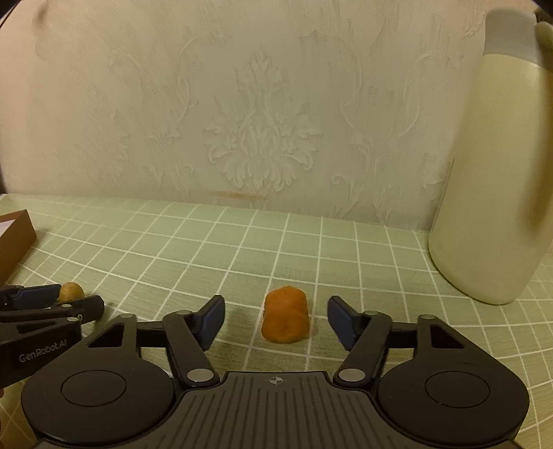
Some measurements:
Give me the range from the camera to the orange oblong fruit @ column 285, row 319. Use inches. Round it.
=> 6 in.
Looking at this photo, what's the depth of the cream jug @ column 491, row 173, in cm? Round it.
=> 15 cm.
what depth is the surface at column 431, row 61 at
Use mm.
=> 194 mm.
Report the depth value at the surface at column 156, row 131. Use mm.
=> 299 mm.
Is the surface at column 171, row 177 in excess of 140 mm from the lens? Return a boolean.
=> True
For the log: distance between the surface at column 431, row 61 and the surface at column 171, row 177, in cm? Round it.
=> 36 cm.
